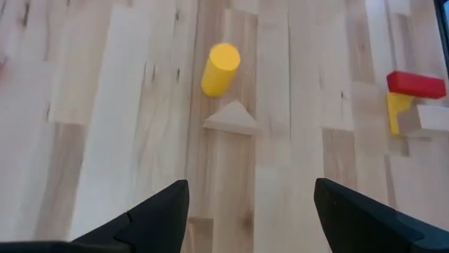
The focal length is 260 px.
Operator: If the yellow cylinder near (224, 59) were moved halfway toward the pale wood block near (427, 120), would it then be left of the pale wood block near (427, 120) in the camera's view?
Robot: yes
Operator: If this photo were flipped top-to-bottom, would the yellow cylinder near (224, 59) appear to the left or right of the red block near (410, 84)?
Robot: left
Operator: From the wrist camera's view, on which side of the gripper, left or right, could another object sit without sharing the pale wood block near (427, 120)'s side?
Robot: left
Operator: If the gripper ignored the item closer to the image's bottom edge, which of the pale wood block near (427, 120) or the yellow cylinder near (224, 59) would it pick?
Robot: the yellow cylinder
